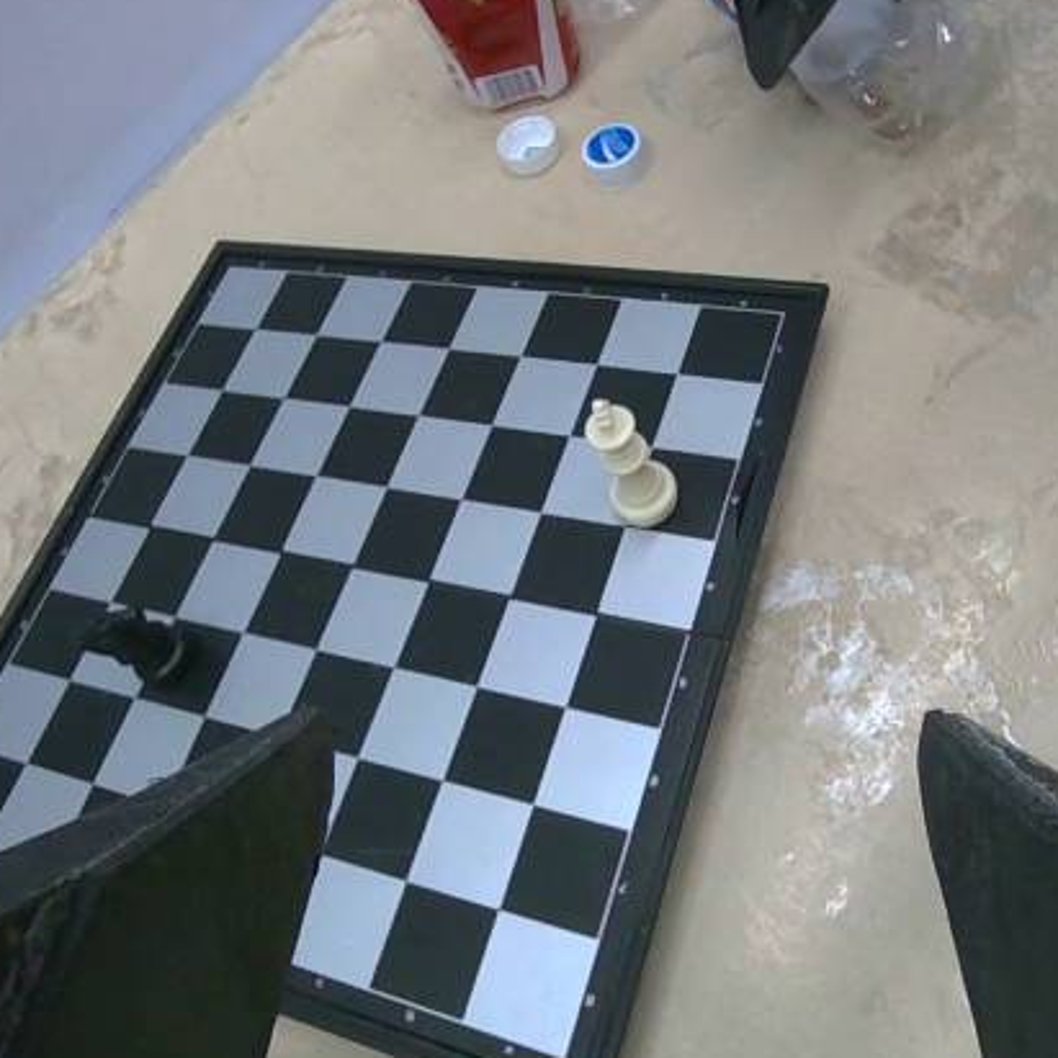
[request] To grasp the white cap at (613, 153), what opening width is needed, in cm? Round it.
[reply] The width of the white cap at (613, 153) is 3 centimeters.
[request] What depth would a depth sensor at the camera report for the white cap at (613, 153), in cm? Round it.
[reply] The range from the camera to the white cap at (613, 153) is 48 centimeters.
